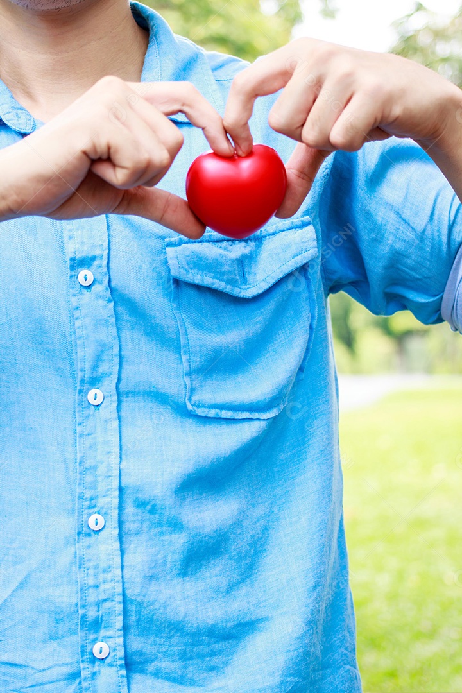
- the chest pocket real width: 11cm
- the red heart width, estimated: 7cm
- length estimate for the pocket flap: 11cm
